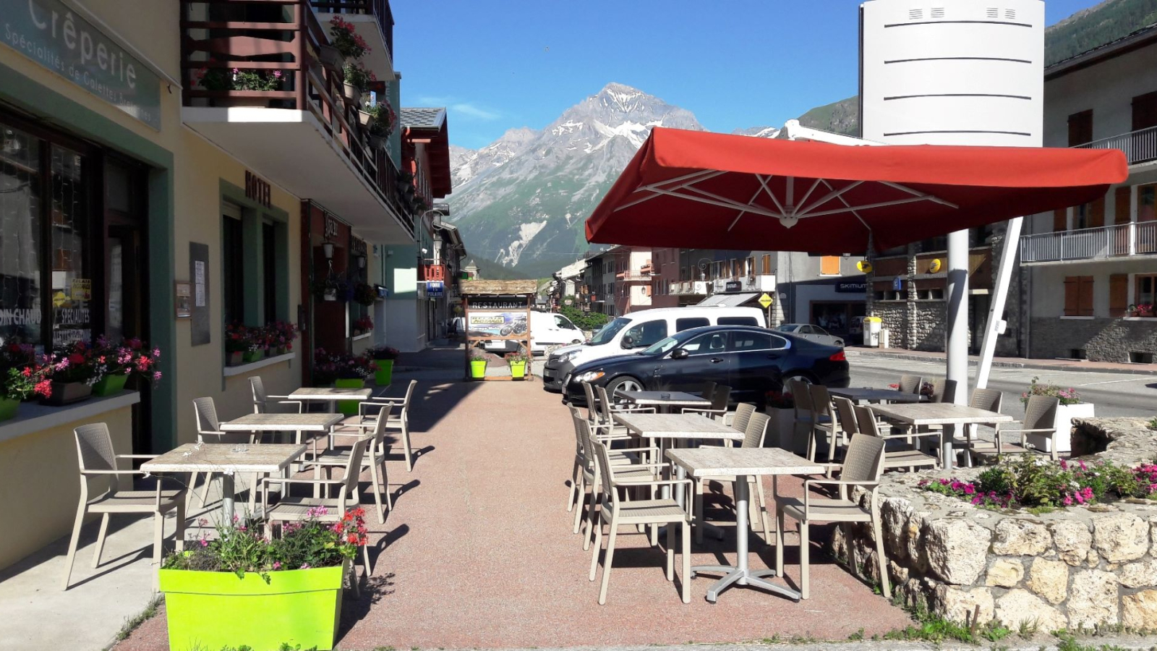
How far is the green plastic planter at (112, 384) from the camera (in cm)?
644.1
